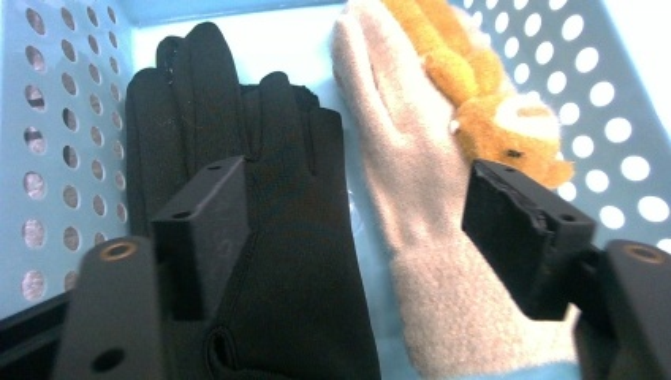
1. From the camera, how far is the point at (x=477, y=353) (inches)?
5.0 inches
2. How far away from the viewer does the point at (x=105, y=60) sit (inches)?
6.5 inches
3. distance from the point at (x=382, y=106) to the point at (x=477, y=353) (inches)?
4.4 inches
4. Straight-line distance, the point at (x=288, y=225) to the point at (x=252, y=211) (inches)?
0.6 inches
5. What is the direct line distance between the point at (x=587, y=314) and the point at (x=105, y=60) (inches)?
8.1 inches
6. Which is further into the scene, the point at (x=587, y=314) or the point at (x=288, y=225)?
the point at (x=288, y=225)
7. camera to the point at (x=344, y=125) distance pls
(in inches)
7.4 inches
